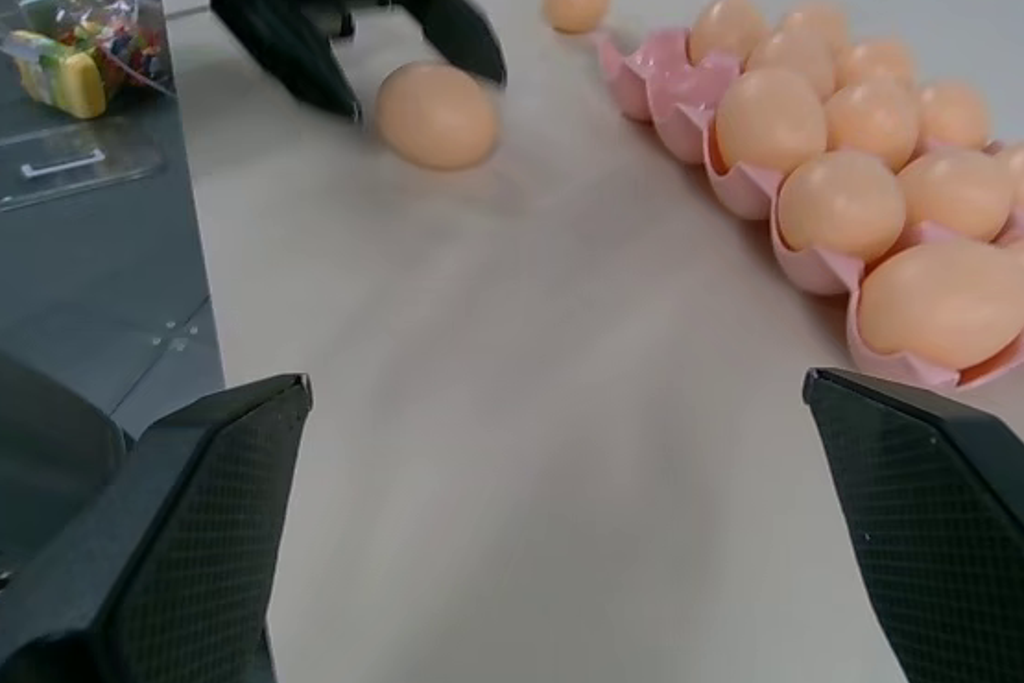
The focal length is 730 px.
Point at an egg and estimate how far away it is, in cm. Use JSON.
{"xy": [949, 301], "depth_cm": 20.9}
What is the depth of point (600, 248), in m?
0.28
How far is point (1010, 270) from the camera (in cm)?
21.3
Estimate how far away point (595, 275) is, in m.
0.27
